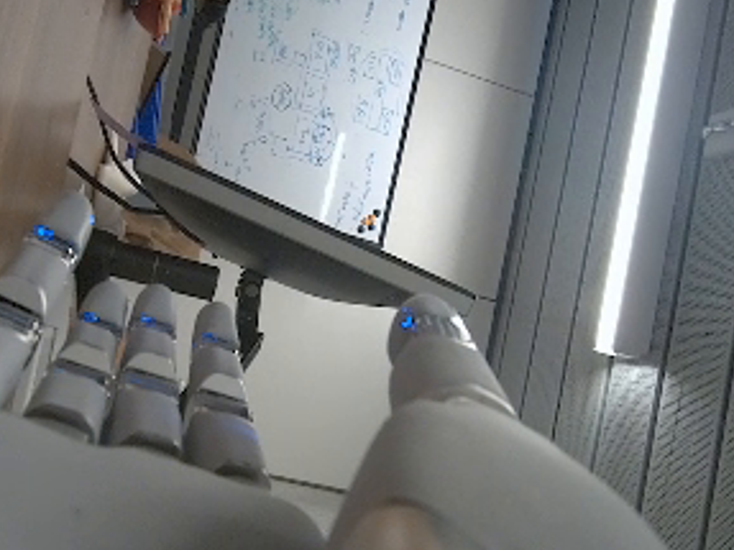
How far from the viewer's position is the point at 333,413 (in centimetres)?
230.6

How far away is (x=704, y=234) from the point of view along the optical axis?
1779 millimetres

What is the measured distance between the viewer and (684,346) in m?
1.755

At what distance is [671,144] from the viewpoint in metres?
1.893

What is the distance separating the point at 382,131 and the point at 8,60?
196.5 cm

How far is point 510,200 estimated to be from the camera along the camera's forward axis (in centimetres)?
262.4

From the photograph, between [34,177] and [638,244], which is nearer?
[34,177]

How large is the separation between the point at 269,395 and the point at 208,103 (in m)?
1.053

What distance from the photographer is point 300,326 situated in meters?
2.255

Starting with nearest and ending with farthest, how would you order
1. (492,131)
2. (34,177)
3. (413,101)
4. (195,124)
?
1. (34,177)
2. (195,124)
3. (413,101)
4. (492,131)

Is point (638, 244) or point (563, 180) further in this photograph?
point (563, 180)

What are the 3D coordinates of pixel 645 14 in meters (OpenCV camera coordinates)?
(0.907, -0.808, 2.189)

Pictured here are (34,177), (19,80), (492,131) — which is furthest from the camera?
(492,131)

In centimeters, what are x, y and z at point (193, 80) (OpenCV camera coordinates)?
(-62.7, -63.5, 196.3)

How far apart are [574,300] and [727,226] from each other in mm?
540

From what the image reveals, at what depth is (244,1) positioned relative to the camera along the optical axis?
2.013 metres

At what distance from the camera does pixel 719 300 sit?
1692mm

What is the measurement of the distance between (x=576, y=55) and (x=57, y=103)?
2409 mm

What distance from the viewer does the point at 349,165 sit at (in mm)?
2157

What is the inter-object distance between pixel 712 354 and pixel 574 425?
499mm

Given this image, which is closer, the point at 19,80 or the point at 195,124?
the point at 19,80

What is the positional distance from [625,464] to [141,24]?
171.4 centimetres

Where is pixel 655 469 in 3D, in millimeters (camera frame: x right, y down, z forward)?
(779, 508, 1732)
